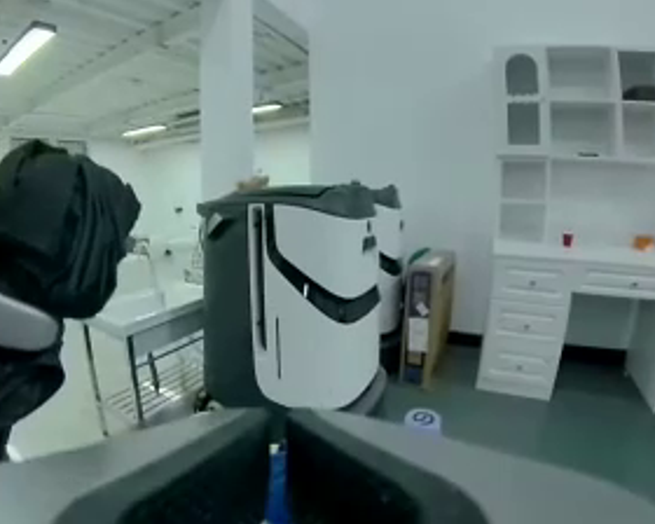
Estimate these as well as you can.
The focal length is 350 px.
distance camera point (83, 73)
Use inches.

Its depth is about 120.4 in.

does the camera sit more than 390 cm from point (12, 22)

Nope

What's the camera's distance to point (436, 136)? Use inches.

Looks like 88.7 in.

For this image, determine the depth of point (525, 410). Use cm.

166.1 cm, roughly.

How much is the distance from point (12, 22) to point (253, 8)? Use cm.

About 206.9 cm.

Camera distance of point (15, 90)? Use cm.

It's roughly 322.9 cm from the lens.

